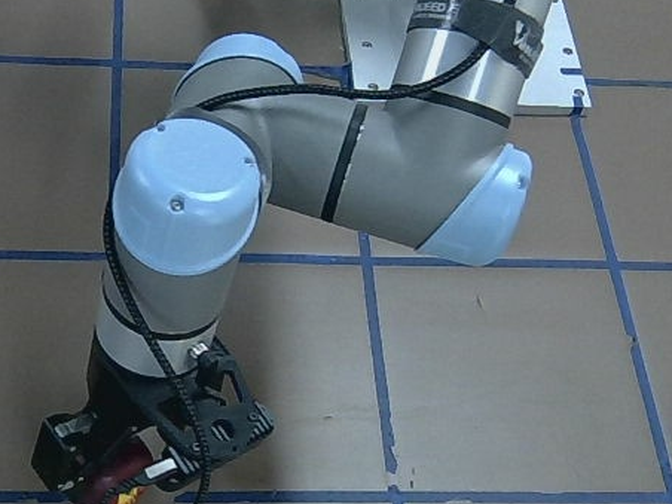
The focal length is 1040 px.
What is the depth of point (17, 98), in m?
1.056
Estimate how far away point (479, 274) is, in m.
0.982
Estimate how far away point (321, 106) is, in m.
0.616
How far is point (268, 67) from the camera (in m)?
0.637
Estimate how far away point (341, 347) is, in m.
0.933
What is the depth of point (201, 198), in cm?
53.0
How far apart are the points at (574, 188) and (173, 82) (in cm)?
42.3
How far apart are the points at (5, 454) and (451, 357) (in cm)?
40.5
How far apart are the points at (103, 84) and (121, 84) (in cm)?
1.9
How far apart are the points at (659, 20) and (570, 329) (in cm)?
43.9
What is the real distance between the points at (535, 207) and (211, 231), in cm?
59.5
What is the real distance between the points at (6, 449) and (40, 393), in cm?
6.1
